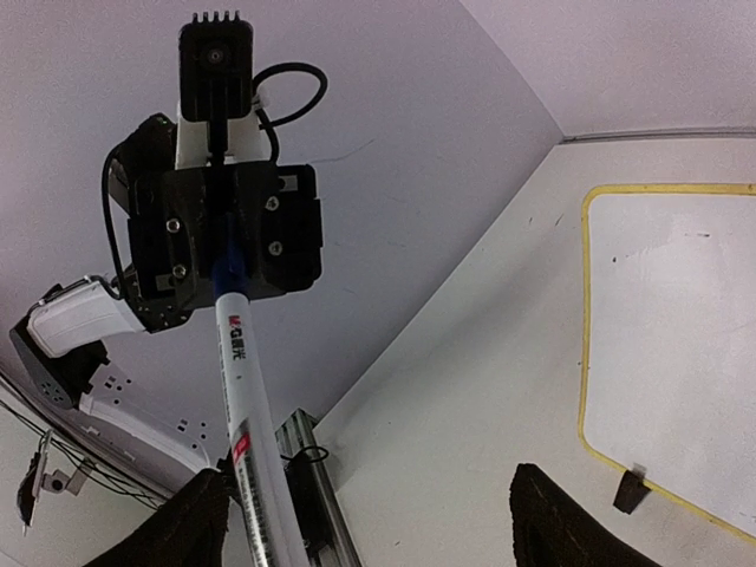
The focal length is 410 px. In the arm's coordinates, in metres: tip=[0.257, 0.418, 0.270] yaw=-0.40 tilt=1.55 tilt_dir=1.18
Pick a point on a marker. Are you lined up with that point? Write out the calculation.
Marker: at (242, 366)
Where the gripper would land if lowered vertically: (378, 488)
Offset right in the image ≈ -0.006 m
Offset up in the image ≈ 0.016 m
Image right, in the arm's axes = (cos(yaw), sin(yaw)) = (cos(-0.40), sin(-0.40)) = (0.921, -0.389)
Image up, in the arm's axes = (-sin(yaw), cos(yaw)) = (0.389, 0.921)
Move = offset right * image right + offset up * image up = -0.006 * (0.921, -0.389) + 0.016 * (0.389, 0.921) = (0.001, 0.017) m
New position = tip + move = (0.257, 0.418) + (0.001, 0.017) = (0.258, 0.435) m
Distance to move = sqrt(0.001^2 + 0.017^2) = 0.017 m
Lined up (within 0.02 m)? 0.017 < 0.02, so yes
